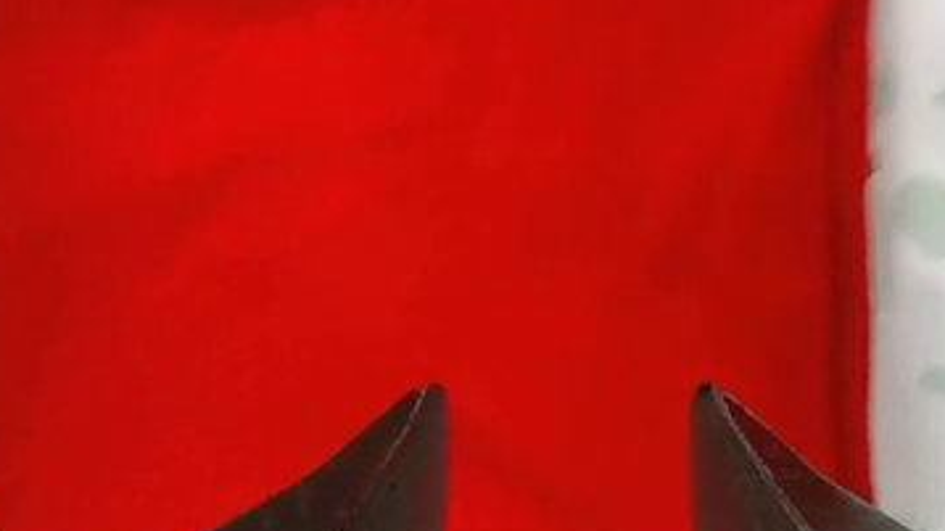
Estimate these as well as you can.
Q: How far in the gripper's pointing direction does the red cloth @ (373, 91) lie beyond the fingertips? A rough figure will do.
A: ~10 cm
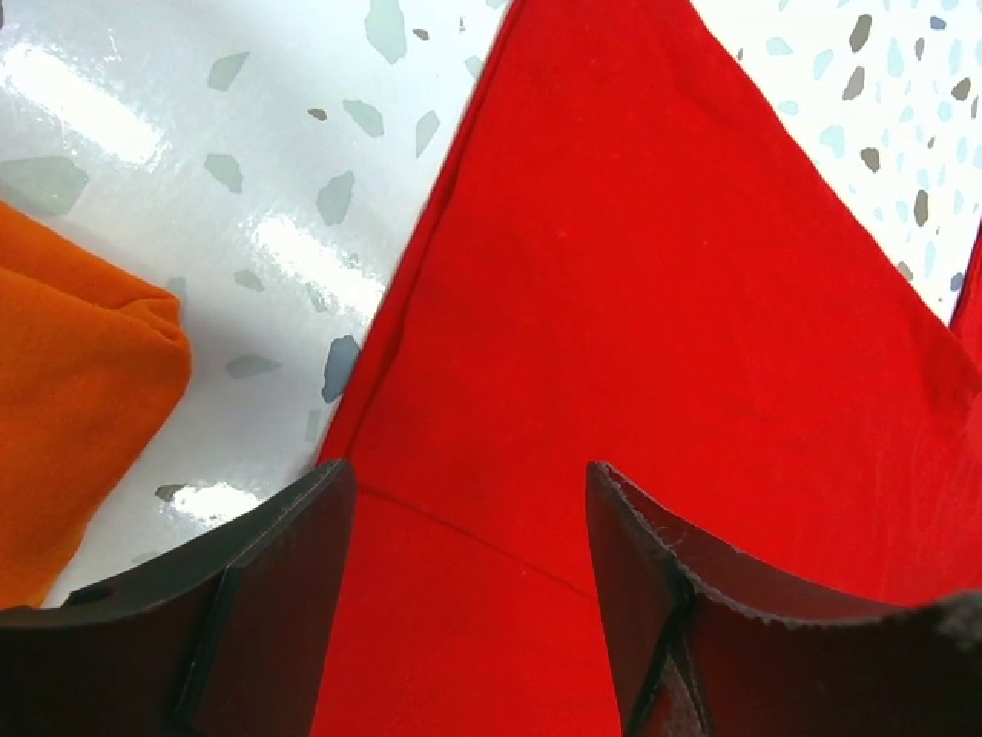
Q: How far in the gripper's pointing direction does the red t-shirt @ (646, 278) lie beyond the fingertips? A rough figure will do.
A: ~11 cm
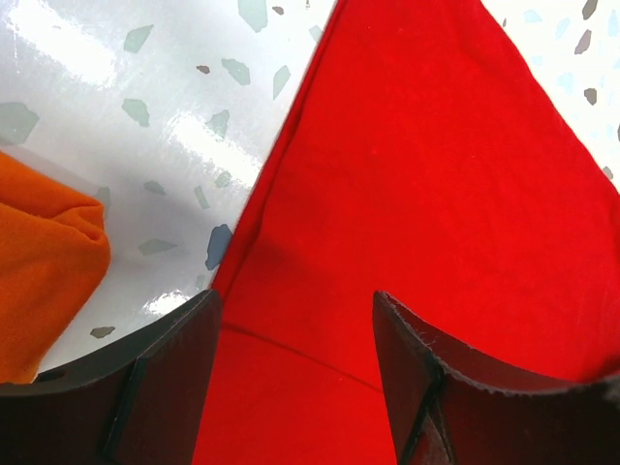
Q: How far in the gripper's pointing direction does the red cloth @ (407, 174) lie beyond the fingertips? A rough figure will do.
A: ~9 cm
